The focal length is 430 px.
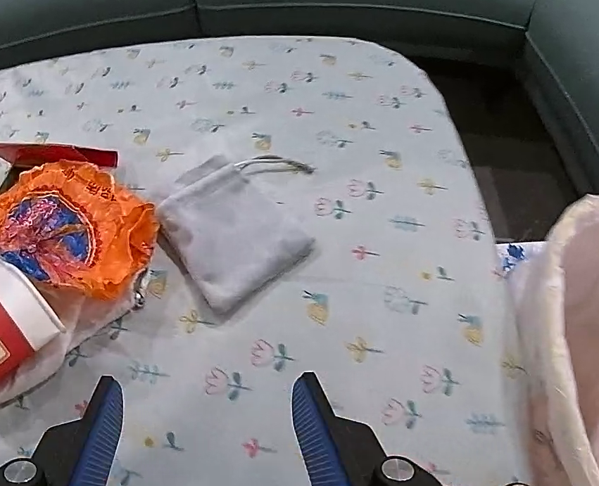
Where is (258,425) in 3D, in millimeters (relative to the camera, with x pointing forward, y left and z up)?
(213, 19, -95)

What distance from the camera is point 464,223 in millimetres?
293

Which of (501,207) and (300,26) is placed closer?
(300,26)

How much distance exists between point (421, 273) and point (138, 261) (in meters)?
0.174

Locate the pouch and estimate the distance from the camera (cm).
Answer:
(232, 236), 26.9 cm

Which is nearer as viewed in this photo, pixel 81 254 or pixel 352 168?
pixel 81 254

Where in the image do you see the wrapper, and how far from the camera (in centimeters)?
(62, 228), 23.5 centimeters

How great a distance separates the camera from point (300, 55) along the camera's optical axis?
0.397 meters

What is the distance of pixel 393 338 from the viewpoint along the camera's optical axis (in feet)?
0.802

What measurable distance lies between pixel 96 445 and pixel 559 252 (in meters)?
0.276

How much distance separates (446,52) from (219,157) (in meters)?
0.773

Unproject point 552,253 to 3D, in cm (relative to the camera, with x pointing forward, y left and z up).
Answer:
(24.8, -16.6, -0.3)

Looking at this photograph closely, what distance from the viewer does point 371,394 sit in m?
0.226

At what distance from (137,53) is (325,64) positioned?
0.190 m

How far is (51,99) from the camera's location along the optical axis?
0.358 m

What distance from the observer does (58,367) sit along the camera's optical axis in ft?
0.704

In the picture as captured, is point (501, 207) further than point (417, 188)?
Yes

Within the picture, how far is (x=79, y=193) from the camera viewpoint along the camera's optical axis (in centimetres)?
25.6

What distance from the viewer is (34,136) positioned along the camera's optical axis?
1.080 ft
